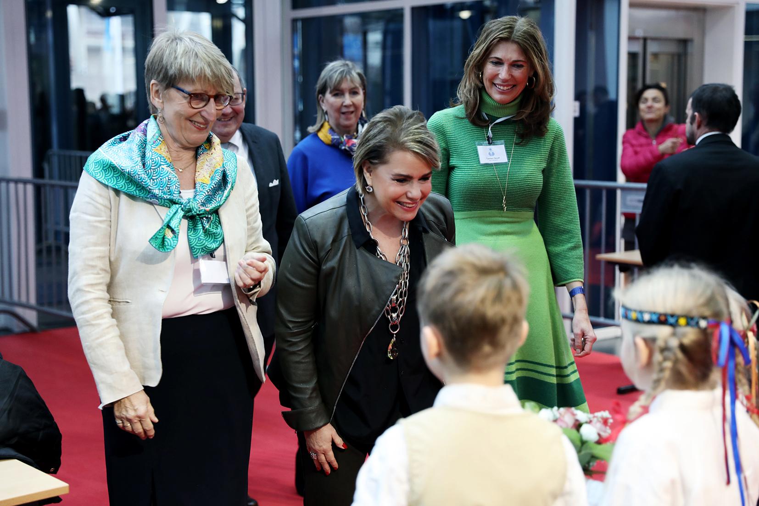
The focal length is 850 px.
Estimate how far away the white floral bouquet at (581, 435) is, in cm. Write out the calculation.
Edge pixels: (523, 406), (624, 418)
True span ≈ 20.2 cm
Span in pixels = √((624 - 523)² + (418 - 406)²) = 102 px
Depth = focal length · true span / span in pixels = 850 · 20.2 / 102 = 168.3 cm
